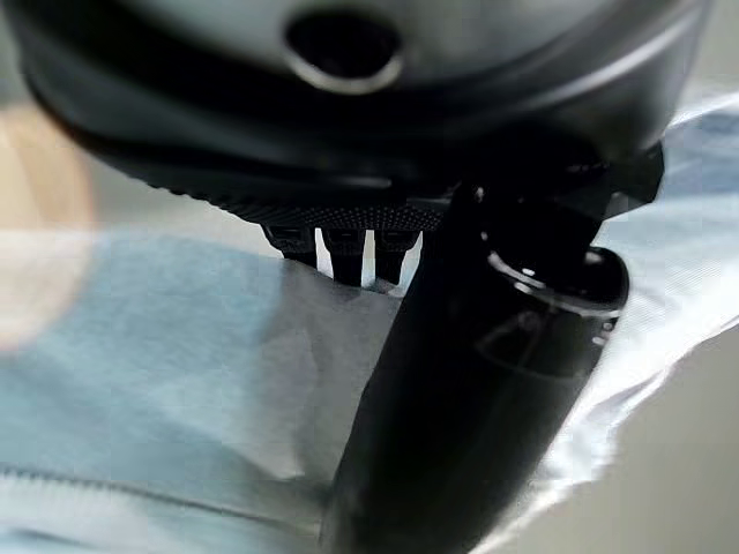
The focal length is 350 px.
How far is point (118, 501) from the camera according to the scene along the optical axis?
115 millimetres

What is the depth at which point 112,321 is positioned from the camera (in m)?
0.138

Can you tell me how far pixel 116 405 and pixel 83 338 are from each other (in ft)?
0.102

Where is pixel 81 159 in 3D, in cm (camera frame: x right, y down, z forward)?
(-16.0, -6.9, 18.3)

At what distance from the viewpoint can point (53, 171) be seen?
179 mm

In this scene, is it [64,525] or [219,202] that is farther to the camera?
[64,525]

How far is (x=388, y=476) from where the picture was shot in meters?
0.081

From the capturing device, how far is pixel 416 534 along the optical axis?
8.5cm

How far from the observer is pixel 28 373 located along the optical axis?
5.01 inches

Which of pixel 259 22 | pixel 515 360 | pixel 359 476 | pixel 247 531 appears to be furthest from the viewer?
pixel 247 531

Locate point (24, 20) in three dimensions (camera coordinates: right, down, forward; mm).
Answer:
(-46, -34, 42)

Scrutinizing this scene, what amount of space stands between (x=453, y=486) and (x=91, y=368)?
0.448ft

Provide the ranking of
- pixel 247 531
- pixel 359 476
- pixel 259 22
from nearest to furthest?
pixel 259 22, pixel 359 476, pixel 247 531

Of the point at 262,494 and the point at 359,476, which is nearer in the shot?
the point at 359,476

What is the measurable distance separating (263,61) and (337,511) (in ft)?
0.340

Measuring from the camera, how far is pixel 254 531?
115 millimetres

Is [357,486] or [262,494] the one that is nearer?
[357,486]

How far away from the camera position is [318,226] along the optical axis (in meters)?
0.085

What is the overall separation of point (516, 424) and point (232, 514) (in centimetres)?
10.4

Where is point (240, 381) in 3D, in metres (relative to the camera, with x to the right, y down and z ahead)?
(-0.054, 0.034, 0.131)

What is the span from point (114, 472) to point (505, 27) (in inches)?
6.22

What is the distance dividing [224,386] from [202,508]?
4.0 cm

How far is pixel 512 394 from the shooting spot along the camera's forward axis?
0.065 metres
